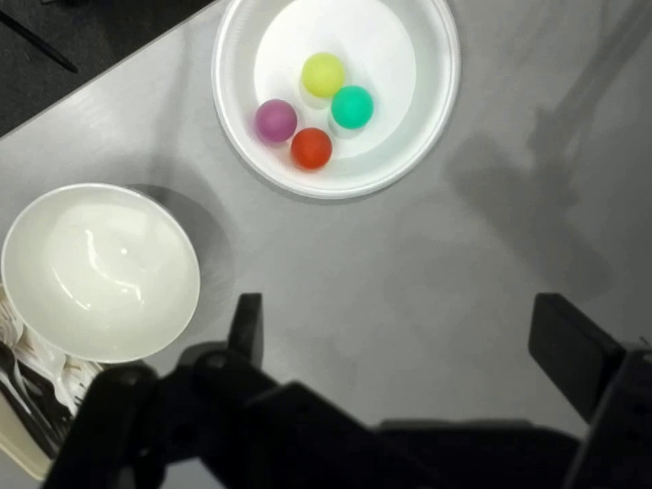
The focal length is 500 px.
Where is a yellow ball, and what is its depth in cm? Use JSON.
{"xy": [323, 75], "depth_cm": 44.0}
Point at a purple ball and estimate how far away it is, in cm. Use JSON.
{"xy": [276, 121], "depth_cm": 44.6}
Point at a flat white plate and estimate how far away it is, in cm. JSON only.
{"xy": [385, 47], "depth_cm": 46.5}
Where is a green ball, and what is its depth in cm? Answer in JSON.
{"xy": [353, 107], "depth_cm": 44.8}
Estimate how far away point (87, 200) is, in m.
0.474
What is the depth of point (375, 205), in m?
0.518
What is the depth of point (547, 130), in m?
0.500
